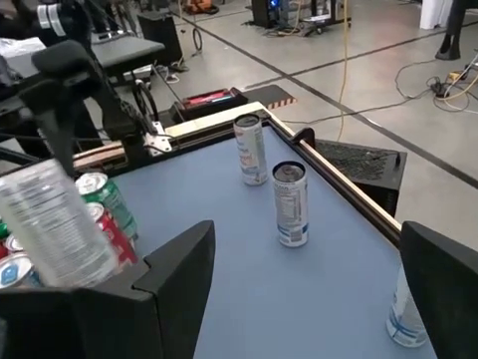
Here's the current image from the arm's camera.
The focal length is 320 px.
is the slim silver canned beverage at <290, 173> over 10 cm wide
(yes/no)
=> No.
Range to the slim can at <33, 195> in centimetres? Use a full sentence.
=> The slim can at <33, 195> lies at roughly 25.2 cm from the camera.
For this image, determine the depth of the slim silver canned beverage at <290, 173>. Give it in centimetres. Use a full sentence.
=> From the lens, the slim silver canned beverage at <290, 173> is about 51.6 cm away.
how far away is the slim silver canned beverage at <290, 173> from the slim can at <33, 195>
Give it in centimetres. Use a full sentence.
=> The slim can at <33, 195> and the slim silver canned beverage at <290, 173> sit about 33.8 cm from each other.
